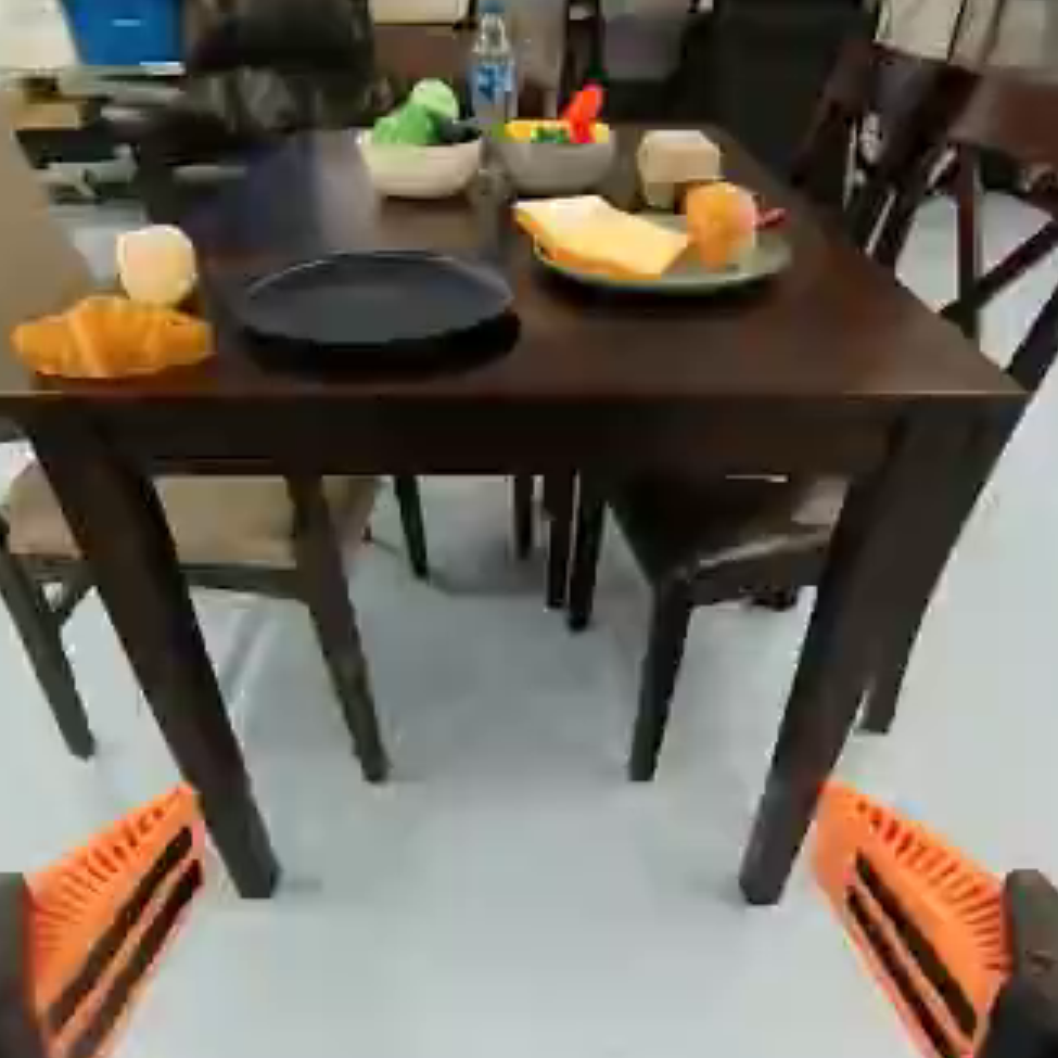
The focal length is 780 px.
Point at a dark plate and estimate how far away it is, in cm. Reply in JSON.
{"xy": [454, 327], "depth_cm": 62.8}
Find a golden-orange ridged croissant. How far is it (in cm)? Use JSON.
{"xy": [105, 336], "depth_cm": 57.4}
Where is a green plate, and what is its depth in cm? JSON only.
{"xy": [691, 278], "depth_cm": 72.4}
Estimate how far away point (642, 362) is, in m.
0.614
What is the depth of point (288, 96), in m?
2.970
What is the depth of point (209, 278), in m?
0.773
